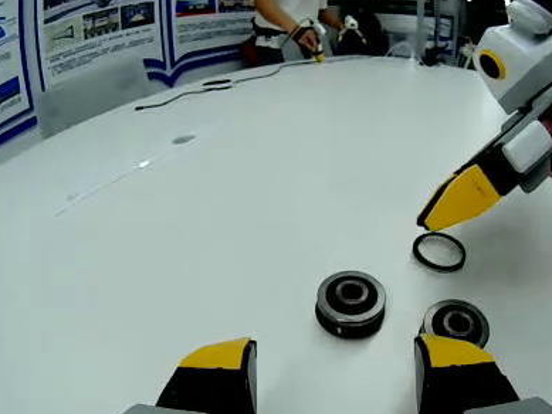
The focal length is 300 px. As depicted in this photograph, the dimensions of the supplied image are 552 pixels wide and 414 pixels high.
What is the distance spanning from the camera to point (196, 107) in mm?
687

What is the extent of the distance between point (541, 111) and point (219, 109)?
611mm

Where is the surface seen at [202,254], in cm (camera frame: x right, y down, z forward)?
(-6.3, 3.9, 24.5)

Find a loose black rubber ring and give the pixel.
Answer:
(439, 251)

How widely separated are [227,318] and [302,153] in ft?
0.844

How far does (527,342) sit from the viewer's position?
0.128 metres

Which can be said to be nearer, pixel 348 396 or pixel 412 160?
pixel 348 396

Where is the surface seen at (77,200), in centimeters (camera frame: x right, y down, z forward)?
(-28.1, -0.7, 35.4)

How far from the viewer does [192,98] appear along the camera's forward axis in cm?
79.1

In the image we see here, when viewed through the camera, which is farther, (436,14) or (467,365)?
(436,14)

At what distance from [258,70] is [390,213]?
3.489 feet

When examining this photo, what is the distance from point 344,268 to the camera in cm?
21.4

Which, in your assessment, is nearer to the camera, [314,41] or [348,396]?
[348,396]

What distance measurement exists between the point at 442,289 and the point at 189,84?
1.060 metres

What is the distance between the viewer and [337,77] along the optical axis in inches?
35.23

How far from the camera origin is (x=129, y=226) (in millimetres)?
291

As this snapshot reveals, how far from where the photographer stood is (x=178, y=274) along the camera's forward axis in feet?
0.748

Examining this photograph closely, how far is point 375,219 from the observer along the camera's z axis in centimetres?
26.0
